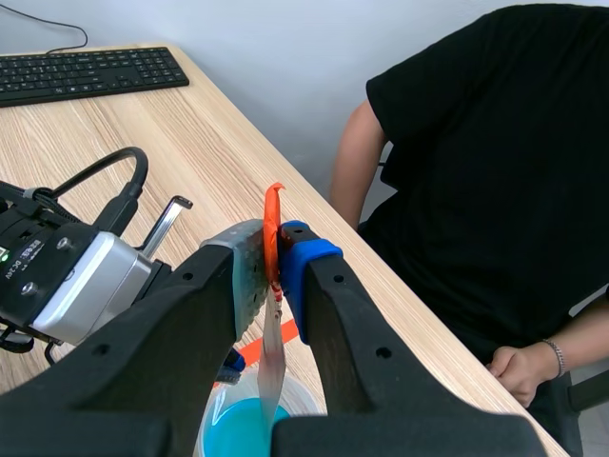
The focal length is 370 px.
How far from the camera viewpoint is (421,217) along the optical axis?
661 mm

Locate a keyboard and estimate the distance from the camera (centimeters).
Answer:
[90, 71], 62.2 centimeters

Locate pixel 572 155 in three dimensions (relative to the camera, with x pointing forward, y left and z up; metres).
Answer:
(0.494, -0.352, 0.095)

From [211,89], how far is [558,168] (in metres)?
0.587

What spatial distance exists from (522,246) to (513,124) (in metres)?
0.183

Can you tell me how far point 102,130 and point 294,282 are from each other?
57.2cm

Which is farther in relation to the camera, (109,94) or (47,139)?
(109,94)

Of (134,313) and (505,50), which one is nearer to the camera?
(134,313)

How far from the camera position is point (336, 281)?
0.091m

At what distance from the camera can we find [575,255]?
0.537 meters

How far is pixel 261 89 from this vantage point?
2.713 feet

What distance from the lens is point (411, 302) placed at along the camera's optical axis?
0.487 metres

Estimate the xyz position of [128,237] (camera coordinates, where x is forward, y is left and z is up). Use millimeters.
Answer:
(449, 220, -13)

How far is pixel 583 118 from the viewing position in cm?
48.0

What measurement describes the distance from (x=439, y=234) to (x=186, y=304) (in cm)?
60.9

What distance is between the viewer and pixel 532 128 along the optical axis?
513 millimetres

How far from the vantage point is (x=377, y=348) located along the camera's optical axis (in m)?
0.066

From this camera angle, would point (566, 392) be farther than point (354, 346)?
Yes
